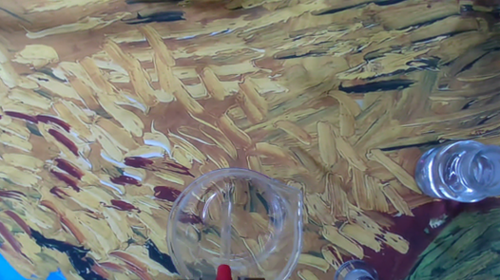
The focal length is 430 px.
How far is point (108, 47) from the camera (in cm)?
38.0
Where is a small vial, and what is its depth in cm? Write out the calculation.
Pixel: (467, 169)
Endpoints: (466, 140), (466, 201)
Span in pixels = 201 - 140 = 61 px
Physical span ≈ 4.5 cm
Depth = focal length × physical span / span in pixels = 430 × 4.5 / 61 = 31.7 cm
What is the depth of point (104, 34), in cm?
38.1
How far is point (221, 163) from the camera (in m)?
0.377
